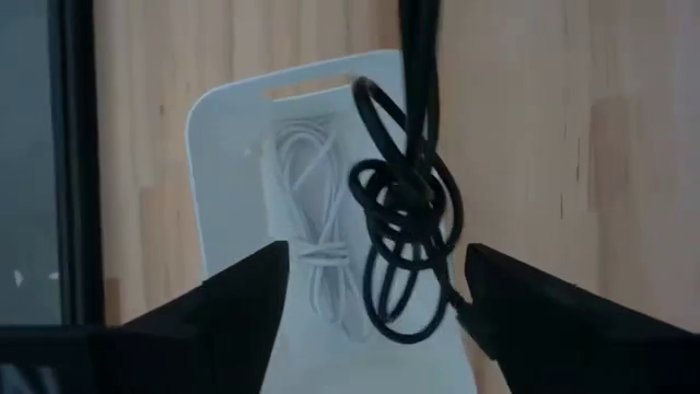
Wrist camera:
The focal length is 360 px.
How much distance separates the camera from the spot at column 0, row 143?
[A] 0.834 m
[B] 0.312 m
[C] 1.364 m
[D] 0.510 m
Answer: [B]
Compared with the spot at column 661, row 326, is the spot at column 70, row 32 closer to the camera?
[A] Yes
[B] No
Answer: [B]
How far away from the viewer does the spot at column 18, row 145 sit?
[A] 0.117 m
[B] 0.307 m
[C] 0.189 m
Answer: [B]
